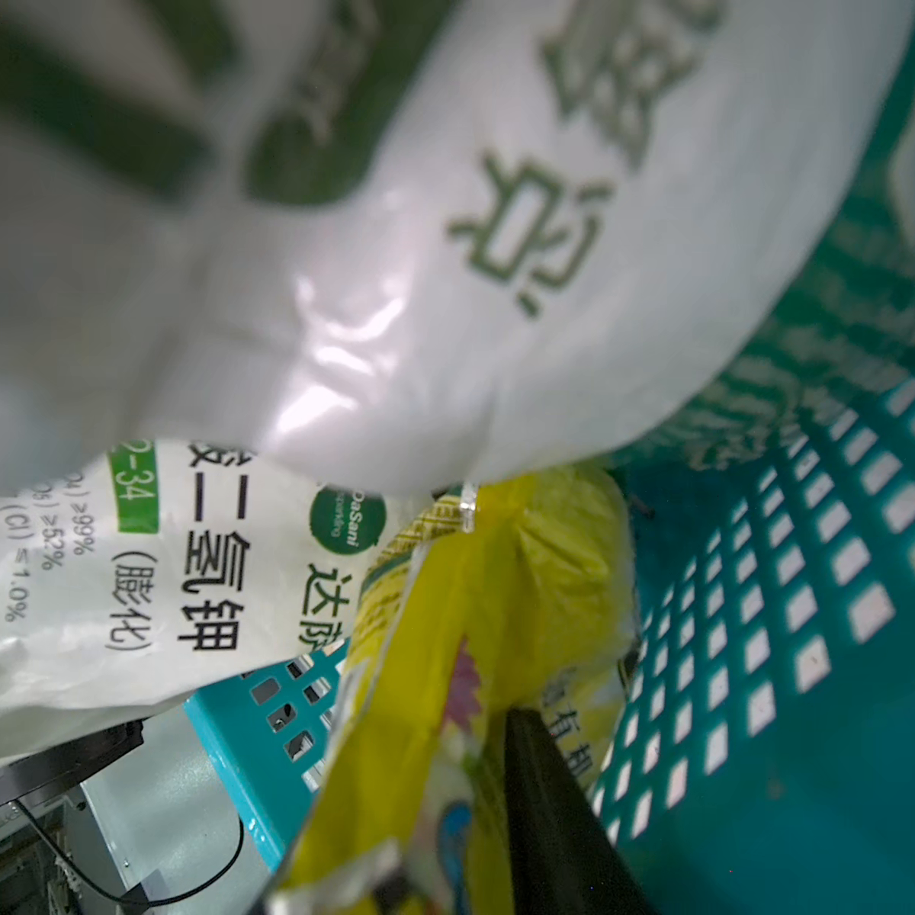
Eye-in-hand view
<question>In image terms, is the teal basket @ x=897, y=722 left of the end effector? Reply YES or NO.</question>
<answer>NO.</answer>
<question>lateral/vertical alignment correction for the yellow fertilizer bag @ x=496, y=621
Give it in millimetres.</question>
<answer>right by 8, then up by 29</answer>
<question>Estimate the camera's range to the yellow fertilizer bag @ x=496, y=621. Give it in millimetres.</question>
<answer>81</answer>
